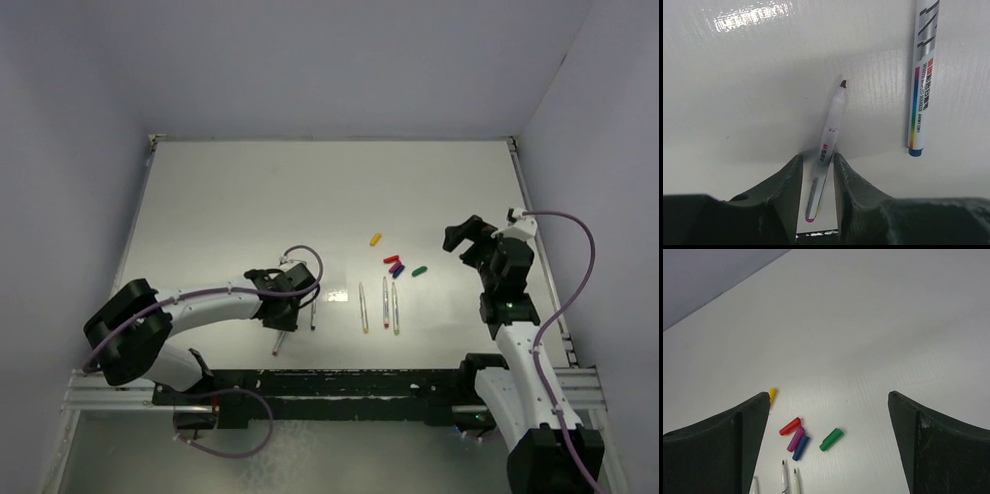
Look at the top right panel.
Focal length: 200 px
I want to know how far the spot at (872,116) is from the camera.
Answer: about 131 millimeters
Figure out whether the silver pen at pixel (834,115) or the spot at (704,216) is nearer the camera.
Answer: the spot at (704,216)
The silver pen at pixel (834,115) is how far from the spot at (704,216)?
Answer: about 98 millimeters
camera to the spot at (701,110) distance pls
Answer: about 127 millimeters
